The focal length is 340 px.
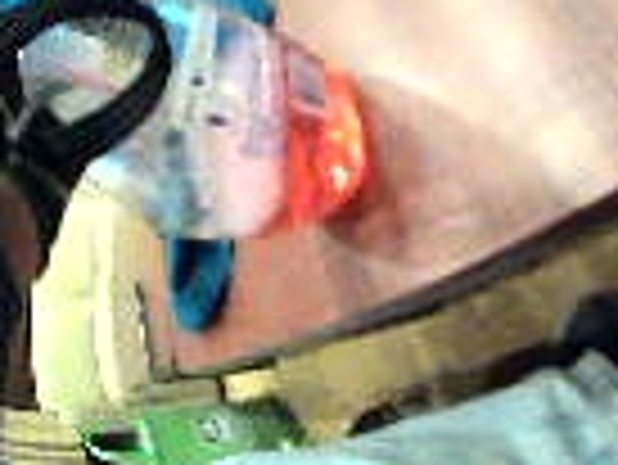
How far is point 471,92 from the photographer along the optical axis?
0.11 meters

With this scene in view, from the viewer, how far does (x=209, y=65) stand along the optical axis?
0.09 meters

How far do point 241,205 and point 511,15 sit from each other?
0.12 meters

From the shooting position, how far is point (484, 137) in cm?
10.5

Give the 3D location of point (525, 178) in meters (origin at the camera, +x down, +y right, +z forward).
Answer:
(-0.015, 0.069, 0.095)

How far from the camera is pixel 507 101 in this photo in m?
0.10

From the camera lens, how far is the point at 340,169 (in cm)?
13.3

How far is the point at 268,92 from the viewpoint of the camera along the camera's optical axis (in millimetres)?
103

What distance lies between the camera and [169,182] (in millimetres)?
99

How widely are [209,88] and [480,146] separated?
0.09 m

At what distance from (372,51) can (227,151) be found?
9.1cm

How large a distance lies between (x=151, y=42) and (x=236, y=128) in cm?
3.6

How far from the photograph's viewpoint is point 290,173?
0.12m

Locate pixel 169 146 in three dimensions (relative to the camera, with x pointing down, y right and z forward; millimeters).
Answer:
(-22, -40, 92)

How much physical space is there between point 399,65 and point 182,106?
0.304ft

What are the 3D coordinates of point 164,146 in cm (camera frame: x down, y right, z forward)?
(-2.2, -4.1, 9.2)

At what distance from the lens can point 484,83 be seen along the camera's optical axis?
0.335ft
